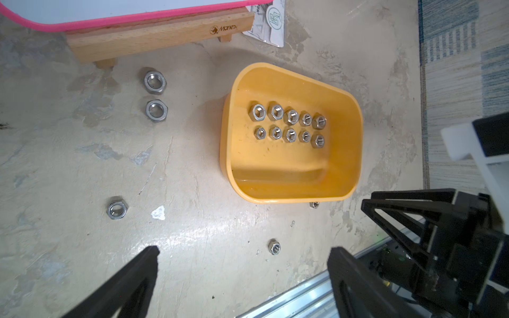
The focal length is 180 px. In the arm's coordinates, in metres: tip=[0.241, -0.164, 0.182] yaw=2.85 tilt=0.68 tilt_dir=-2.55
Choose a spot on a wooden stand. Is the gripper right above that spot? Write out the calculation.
Wooden stand: at (154, 36)
Spot straight below the gripper: (191, 198)
Offset right in the image ≈ -0.047 m
Offset up in the image ≈ 0.161 m
Image right, in the arm's axes = (cos(yaw), sin(yaw)) = (cos(2.85), sin(2.85)) = (-0.958, 0.287)
Image up, in the arm's axes = (-sin(yaw), cos(yaw)) = (-0.287, -0.958)
Move = offset right × image right + offset up × image up = -0.047 × (-0.958, 0.287) + 0.161 × (-0.287, -0.958) = (-0.001, -0.168) m
Goal = tip + move = (0.241, -0.164) + (-0.001, -0.168) = (0.240, -0.332) m
Length of the move = √((-0.001)² + (-0.168)²) = 0.168 m
Lined up (within 0.02 m)? 0.168 ≥ 0.02, so no
